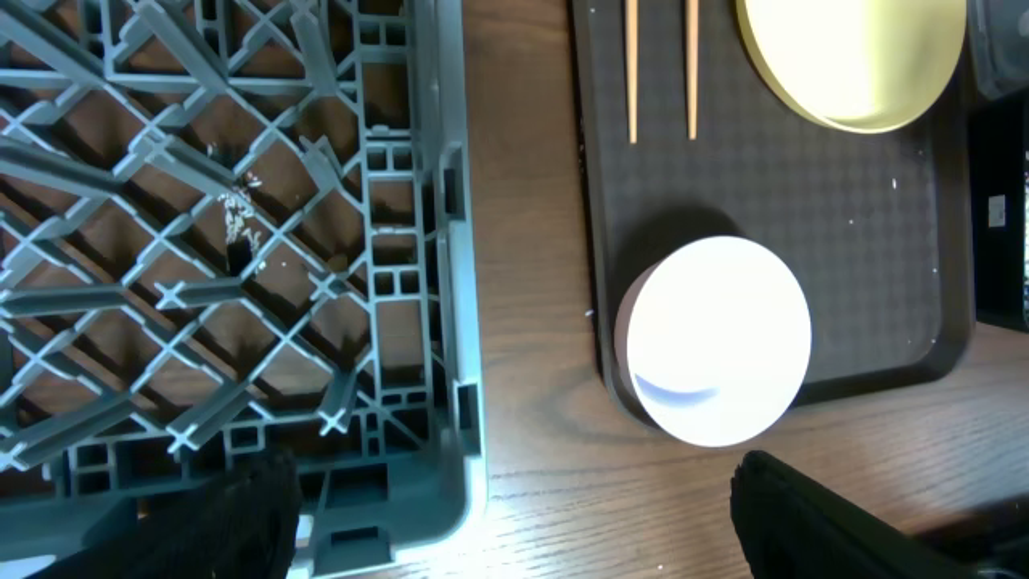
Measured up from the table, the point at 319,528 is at 7.4 cm.
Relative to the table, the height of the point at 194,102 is 1.6 cm.
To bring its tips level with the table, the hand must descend 21.4 cm.
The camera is 30.5 cm above the table.
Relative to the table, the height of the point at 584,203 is 0.0 cm.
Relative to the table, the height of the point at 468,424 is 9.2 cm.
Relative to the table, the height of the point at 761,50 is 1.7 cm.
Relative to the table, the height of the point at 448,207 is 9.2 cm.
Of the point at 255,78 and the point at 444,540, the point at 444,540 is higher.
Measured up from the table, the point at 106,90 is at 1.5 cm.
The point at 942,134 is 0.0 cm above the table.
